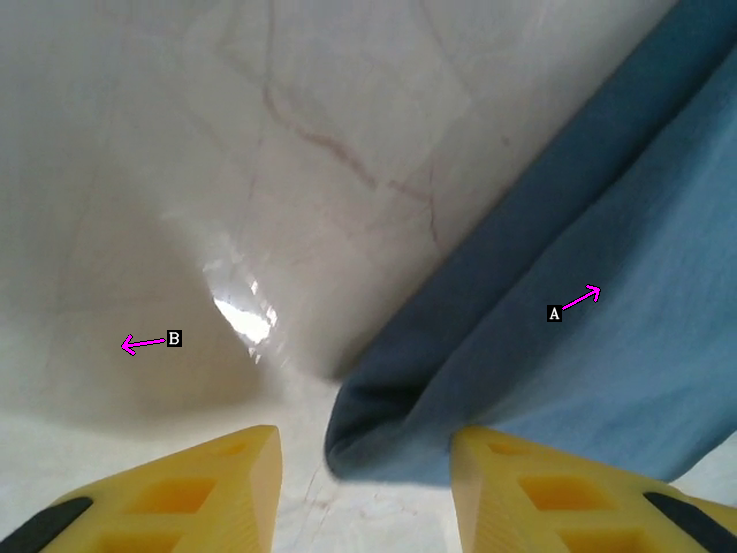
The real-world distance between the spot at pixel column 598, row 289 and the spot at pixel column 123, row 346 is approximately 9 cm.
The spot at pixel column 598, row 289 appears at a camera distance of 9 cm.
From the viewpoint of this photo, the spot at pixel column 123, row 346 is 8 cm away.
